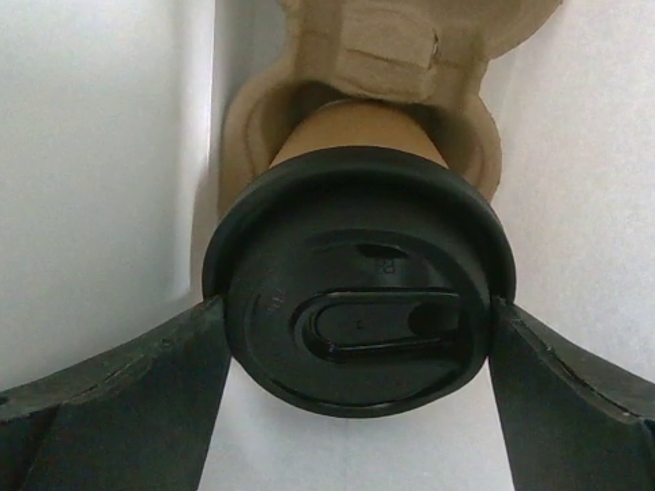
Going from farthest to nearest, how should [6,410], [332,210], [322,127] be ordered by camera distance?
[322,127] → [332,210] → [6,410]

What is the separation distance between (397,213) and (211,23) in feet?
0.309

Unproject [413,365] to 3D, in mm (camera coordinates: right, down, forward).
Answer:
(22, 31, 137)

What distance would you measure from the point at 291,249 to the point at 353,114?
55 millimetres

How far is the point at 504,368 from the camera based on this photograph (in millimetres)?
125

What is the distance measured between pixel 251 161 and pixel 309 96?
0.096ft

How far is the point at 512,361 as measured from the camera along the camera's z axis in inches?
4.63

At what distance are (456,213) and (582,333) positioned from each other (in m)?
0.087

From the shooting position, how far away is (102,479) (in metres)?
0.085

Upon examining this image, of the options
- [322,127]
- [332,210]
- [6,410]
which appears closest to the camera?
[6,410]

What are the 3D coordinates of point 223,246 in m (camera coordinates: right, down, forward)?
(-0.025, 0.000, 0.134)

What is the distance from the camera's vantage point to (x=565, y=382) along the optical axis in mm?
84

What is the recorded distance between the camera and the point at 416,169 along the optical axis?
0.126 m

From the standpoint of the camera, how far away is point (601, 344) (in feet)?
0.591

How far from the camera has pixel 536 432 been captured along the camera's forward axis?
0.328 feet

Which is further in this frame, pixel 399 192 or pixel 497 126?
pixel 497 126

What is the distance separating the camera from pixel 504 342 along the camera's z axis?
124 millimetres

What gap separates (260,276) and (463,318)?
51 mm

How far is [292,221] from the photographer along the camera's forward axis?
0.417 feet

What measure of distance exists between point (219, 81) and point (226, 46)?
1.1 cm

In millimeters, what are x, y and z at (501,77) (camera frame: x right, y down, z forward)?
(57, -55, 168)

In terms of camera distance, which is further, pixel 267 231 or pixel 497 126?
pixel 497 126

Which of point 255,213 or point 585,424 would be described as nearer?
point 585,424
